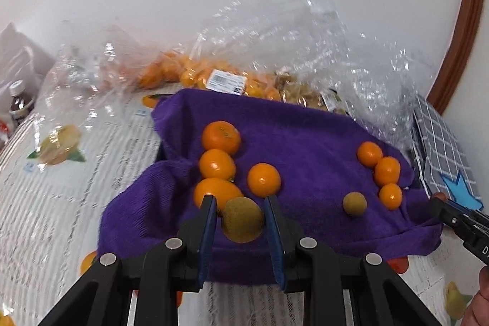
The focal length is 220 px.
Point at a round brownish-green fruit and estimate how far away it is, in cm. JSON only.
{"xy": [242, 220], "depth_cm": 11.0}
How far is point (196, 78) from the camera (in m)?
0.34
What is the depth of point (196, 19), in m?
0.36
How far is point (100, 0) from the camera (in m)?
0.30
